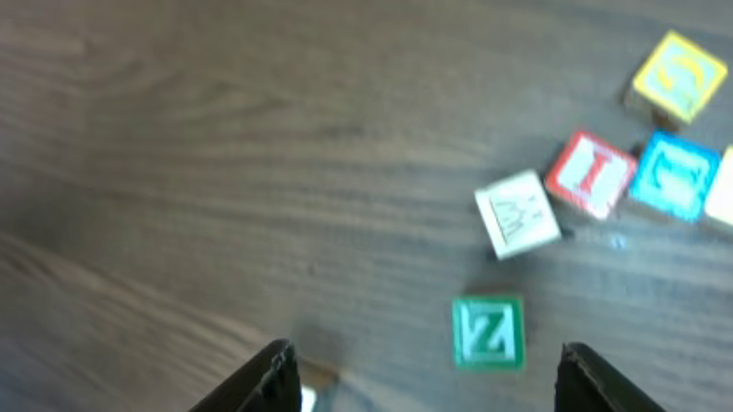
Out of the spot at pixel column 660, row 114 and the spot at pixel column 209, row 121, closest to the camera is the spot at pixel column 660, row 114.
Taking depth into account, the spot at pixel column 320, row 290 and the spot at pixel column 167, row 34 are 0.175 m apart.
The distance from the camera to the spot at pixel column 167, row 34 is 0.338 m.
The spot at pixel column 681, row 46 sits 0.227 m from the camera.
